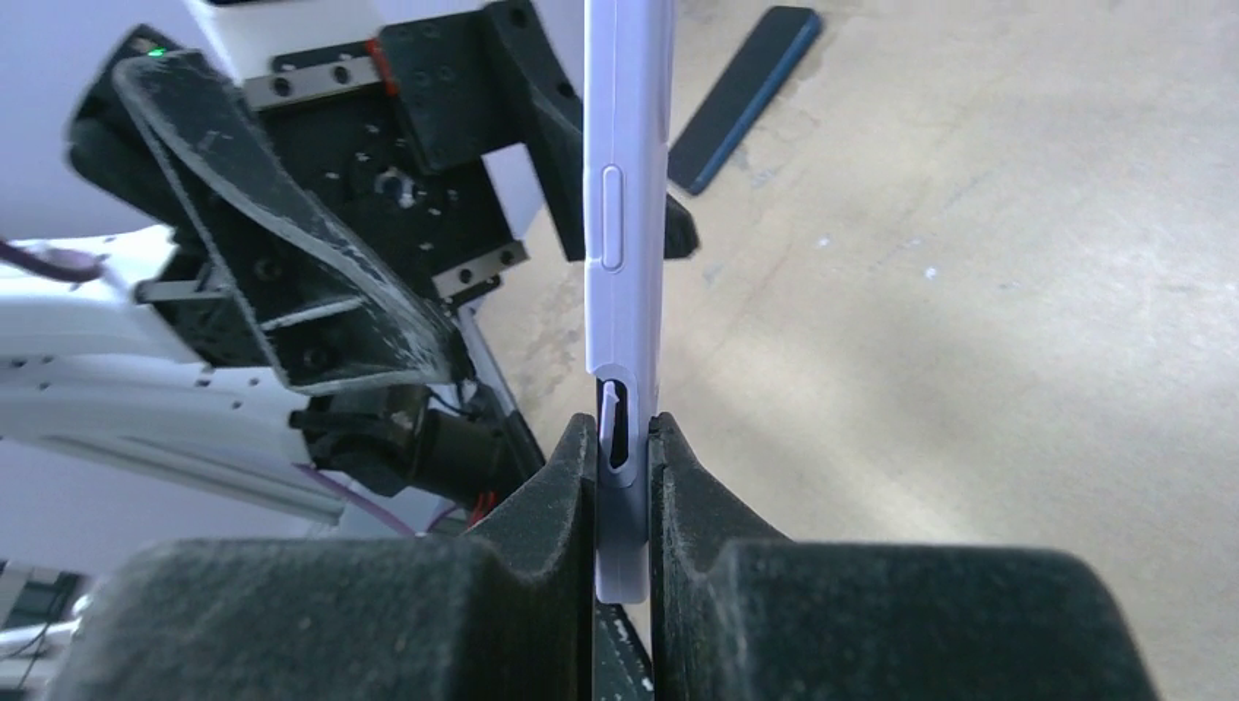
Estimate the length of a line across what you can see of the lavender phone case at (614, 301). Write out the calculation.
Real span: about 1.4 cm
Edges: (586, 301), (660, 302)
Span in the image = sqrt((660 - 586)^2 + (302 - 301)^2) = 74 px
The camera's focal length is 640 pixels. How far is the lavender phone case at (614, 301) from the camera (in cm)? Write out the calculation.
Distance from the camera = focal length * real span / span in the image = 640 * 1.4 / 74 = 12.1 cm
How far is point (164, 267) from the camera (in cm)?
30.8
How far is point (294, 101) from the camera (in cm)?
20.3
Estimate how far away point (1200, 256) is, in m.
0.21
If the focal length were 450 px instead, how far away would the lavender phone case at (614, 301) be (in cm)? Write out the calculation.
Distance from the camera = focal length * real span / span in the image = 450 * 1.4 / 74 = 8.5 cm
